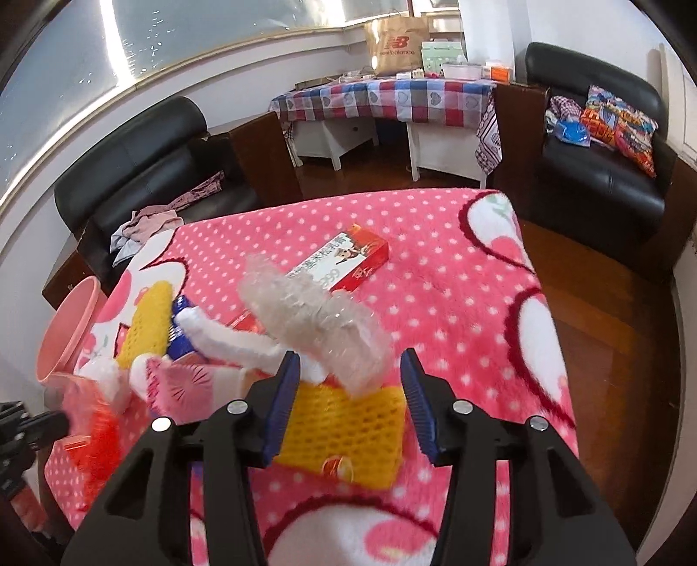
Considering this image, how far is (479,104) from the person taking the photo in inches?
29.01

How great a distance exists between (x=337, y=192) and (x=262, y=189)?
61.3cm

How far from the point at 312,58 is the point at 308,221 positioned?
1.927 m

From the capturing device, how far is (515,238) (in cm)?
19.6

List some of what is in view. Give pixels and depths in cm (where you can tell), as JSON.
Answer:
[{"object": "white strip", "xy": [227, 340], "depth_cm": 13.9}, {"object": "black armchair", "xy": [605, 173]}, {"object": "yellow foam net", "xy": [348, 430]}, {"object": "checked tablecloth", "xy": [384, 100], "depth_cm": 97.5}, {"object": "pink paper cup", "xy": [183, 383], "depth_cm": 12.7}]

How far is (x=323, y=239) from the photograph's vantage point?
257mm

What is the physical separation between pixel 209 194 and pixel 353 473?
903 millimetres

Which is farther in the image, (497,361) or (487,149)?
(487,149)

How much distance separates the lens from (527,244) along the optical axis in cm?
82.9

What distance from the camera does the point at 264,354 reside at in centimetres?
14.2

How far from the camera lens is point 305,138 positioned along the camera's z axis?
4.894 ft

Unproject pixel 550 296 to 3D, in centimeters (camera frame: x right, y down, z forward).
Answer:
(63.5, 3.1, 67.3)

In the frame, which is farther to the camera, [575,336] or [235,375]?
[575,336]

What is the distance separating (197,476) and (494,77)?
4.843 feet

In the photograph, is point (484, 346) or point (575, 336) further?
point (575, 336)

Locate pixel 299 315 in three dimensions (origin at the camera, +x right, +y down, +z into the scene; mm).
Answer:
(-27, 15, 139)

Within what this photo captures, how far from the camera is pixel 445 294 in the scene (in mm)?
185

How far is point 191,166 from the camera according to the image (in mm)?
932
